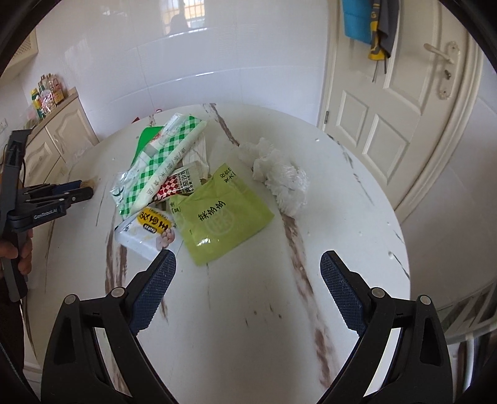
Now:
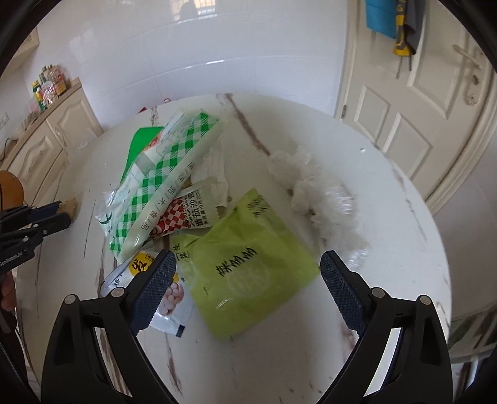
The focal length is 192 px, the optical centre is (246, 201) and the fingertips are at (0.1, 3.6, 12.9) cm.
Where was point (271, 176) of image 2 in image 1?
[239, 160]
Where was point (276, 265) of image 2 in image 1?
[239, 212]
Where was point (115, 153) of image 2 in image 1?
[121, 150]
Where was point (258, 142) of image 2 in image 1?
[233, 138]
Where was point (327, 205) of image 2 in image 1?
[276, 171]
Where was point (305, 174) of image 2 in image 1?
[262, 155]
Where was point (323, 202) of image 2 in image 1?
[272, 170]
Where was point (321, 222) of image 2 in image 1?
[272, 184]
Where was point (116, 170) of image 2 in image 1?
[123, 161]
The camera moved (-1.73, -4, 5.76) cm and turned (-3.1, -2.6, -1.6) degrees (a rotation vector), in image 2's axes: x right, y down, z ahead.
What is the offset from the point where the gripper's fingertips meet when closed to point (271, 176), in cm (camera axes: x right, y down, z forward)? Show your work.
Same point in image 1: (239, 160)
Lens distortion: small
With the camera's turn undone = (239, 160) rotated by (3.1, 2.6, 1.6) degrees = (249, 149)
Shift in y = 149 - 176 = -27 px
Pixels from centre = 149 - 201 = -52 px
Depth = (focal length * move down - pixels from centre * move ahead) / shift = (192 * (-4) - (-52) * 5.76) / (-27) = (-768 - (-299.52)) / (-27) = -468.48 / (-27) = 17.4 cm
Right of the camera = (x - centre x) * depth / focal length = (271 - 246) * 17.4 / 192 = 2.3 cm
Down from the camera = (y - centre y) * depth / focal length = (176 - 201) * 17.4 / 192 = -2.3 cm
Offset = (right, down, depth) - fingertips = (2.3, -2.3, 17.4) - (0.1, 3.6, 12.9) = (2.2, -5.9, 4.5) cm
Would closing now pinch that exact spot? no
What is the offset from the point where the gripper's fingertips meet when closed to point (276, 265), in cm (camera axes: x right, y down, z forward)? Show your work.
Same point in image 1: (239, 212)
Lens distortion: small
With the camera's turn undone = (239, 212) rotated by (3.1, 2.6, 1.6) degrees = (248, 202)
Shift in y = 202 - 265 = -63 px
Pixels from centre = 202 - 201 = 1 px
Depth = (focal length * move down - pixels from centre * move ahead) / shift = (192 * (-4) - 1 * 5.76) / (-63) = (-768 - 5.76) / (-63) = -773.76 / (-63) = 12.3 cm
Right of the camera ≈ 2.0 cm
Down from the camera ≈ 4.3 cm
Offset = (right, down, depth) - fingertips = (2.0, 4.3, 12.3) - (0.1, 3.6, 12.9) = (1.9, 0.7, -0.6) cm
Would closing now pinch that exact spot? yes
